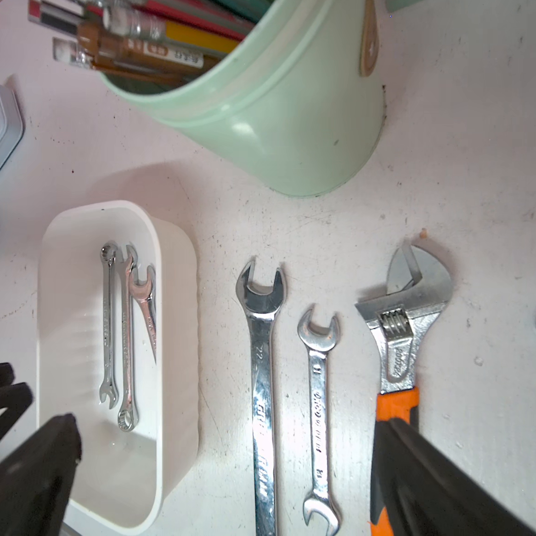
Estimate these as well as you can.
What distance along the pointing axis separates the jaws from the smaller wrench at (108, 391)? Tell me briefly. Around 182 mm to go.
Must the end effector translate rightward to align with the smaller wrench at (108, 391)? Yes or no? no
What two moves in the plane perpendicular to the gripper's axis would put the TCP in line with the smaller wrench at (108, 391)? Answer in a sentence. Shift 141 mm to the left and 186 mm down.
